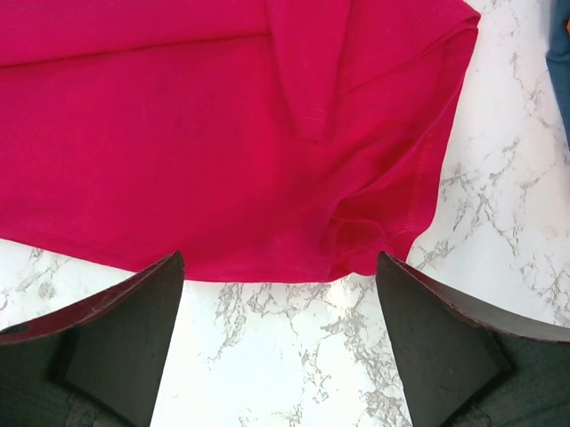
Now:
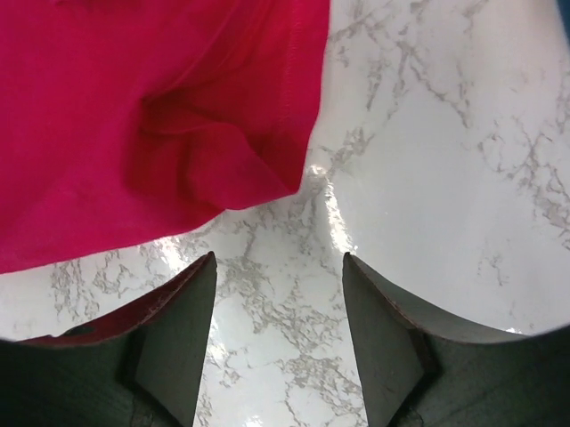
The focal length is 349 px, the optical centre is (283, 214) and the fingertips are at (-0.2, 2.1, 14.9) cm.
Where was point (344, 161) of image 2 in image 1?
[432, 259]
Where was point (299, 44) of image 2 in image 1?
[422, 183]
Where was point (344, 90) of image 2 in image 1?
[440, 215]
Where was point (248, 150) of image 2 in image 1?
[384, 239]
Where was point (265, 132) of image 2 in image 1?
[393, 231]
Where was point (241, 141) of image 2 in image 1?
[381, 234]
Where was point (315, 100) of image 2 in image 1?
[429, 218]
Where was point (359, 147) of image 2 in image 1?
[443, 252]
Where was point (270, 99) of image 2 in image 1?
[401, 212]
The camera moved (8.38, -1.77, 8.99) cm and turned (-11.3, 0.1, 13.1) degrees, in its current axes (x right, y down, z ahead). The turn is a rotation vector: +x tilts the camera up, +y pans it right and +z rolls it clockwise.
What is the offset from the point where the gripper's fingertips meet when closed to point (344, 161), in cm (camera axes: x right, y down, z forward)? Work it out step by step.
In image 1: (432, 259)
Lens distortion: small
With the camera's turn undone = (432, 259) rotated by (11.3, -0.1, -13.1) degrees = (430, 155)
Disparity in x = 430 − 344 = 86 px
Pixels from centre = 430 − 283 = 147 px
Depth = (focal length × move right − pixels from centre × move ahead) / disparity = (349 × 8.38 − 147 × 8.99) / 86 = (2924.62 − 1321.53) / 86 = 1603.09 / 86 = 18.6 cm
Right of the camera = (x − centre x) × depth / focal length = (344 − 283) × 18.6 / 349 = 3.3 cm
Down from the camera = (y − centre y) × depth / focal length = (161 − 214) × 18.6 / 349 = -2.8 cm
From the fingertips = (right, down, depth) − fingertips = (3.3, -2.8, 18.6) − (-0.2, 2.1, 14.9) = (3.5, -4.9, 3.7) cm
Would the fingertips close on that exact spot? no
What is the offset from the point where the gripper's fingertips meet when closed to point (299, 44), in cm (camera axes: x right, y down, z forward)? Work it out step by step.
In image 1: (422, 183)
Lens distortion: small
With the camera's turn undone = (422, 183) rotated by (11.3, -0.1, -13.1) degrees = (409, 79)
Disparity in x = 409 − 299 = 110 px
Pixels from centre = 409 − 283 = 126 px
Depth = (focal length × move right − pixels from centre × move ahead) / disparity = (349 × 8.38 − 126 × 8.99) / 110 = (2924.62 − 1132.74) / 110 = 1791.88 / 110 = 16.3 cm
Right of the camera = (x − centre x) × depth / focal length = (299 − 283) × 16.3 / 349 = 0.7 cm
Down from the camera = (y − centre y) × depth / focal length = (44 − 214) × 16.3 / 349 = -7.9 cm
From the fingertips = (right, down, depth) − fingertips = (0.7, -7.9, 16.3) − (-0.2, 2.1, 14.9) = (0.9, -10.0, 1.4) cm
Would the fingertips close on that exact spot? no
